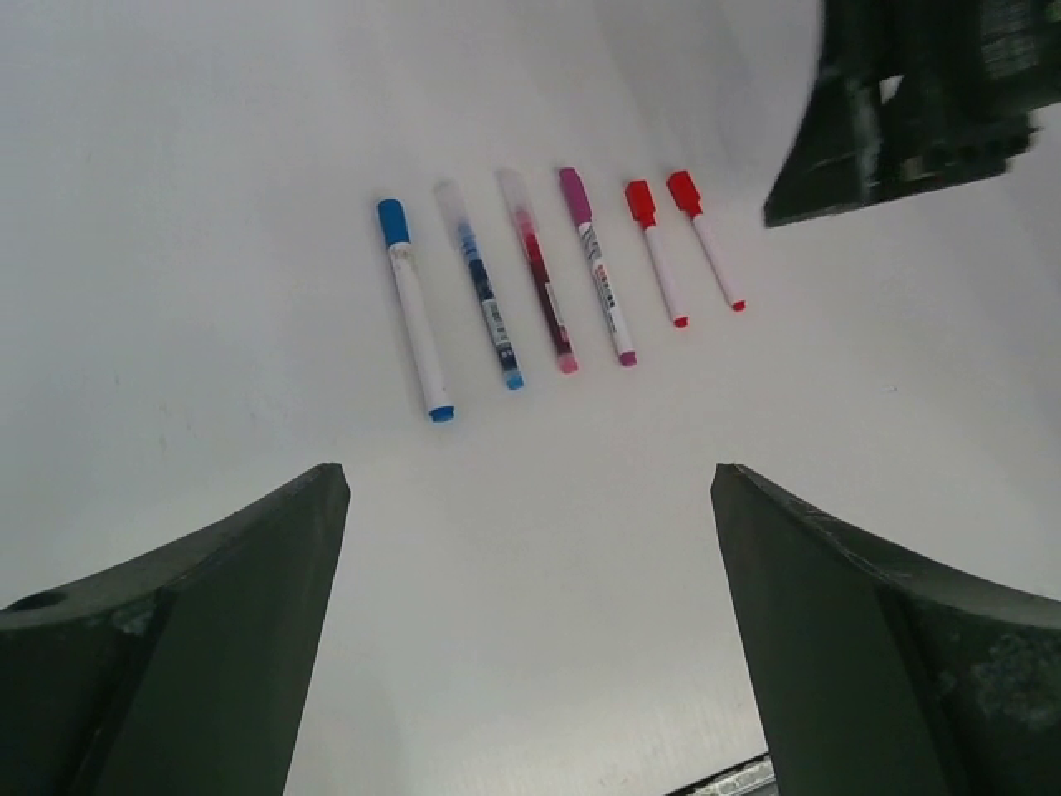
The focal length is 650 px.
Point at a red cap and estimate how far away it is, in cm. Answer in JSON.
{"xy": [683, 189], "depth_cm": 44.4}
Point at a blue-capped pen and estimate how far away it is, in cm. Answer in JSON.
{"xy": [451, 203], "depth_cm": 41.8}
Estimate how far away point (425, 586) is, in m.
0.355
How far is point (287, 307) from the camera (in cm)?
38.2
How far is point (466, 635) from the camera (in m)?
0.352
